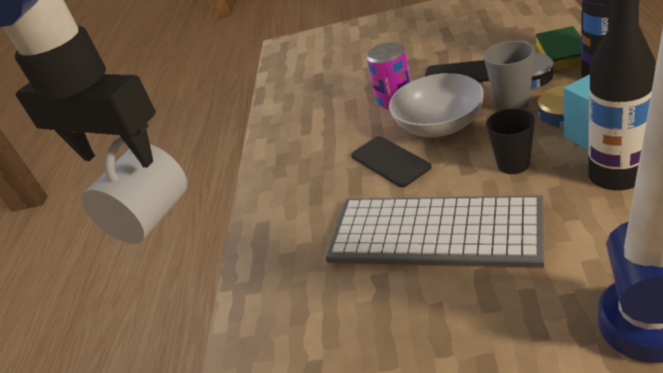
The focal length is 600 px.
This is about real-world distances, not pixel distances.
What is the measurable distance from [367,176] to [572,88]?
1.153ft

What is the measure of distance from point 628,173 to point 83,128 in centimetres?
70.1

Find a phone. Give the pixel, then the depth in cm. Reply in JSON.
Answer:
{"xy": [391, 161], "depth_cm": 101.7}

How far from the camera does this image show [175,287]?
1.92m

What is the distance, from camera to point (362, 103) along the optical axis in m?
1.20

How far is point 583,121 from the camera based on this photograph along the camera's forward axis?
2.971 feet

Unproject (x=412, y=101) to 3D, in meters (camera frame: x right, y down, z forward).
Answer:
(0.153, -0.160, 1.118)

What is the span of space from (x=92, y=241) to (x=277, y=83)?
123.1cm

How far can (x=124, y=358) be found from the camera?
1.74 metres

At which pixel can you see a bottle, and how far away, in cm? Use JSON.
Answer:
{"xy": [619, 91], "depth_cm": 74.9}

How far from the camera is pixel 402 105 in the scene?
1106 mm

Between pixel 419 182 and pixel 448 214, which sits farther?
pixel 419 182

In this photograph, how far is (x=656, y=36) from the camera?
234.3 cm

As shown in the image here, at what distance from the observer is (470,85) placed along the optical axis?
1.08m

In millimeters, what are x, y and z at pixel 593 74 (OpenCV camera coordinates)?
(338, -144, 766)

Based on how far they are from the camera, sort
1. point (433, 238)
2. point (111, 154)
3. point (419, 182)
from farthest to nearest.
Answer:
point (419, 182)
point (433, 238)
point (111, 154)

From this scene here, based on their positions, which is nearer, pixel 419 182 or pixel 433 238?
pixel 433 238

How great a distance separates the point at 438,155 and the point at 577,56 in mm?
343

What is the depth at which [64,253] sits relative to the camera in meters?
2.21

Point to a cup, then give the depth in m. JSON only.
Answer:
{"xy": [513, 145], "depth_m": 0.884}
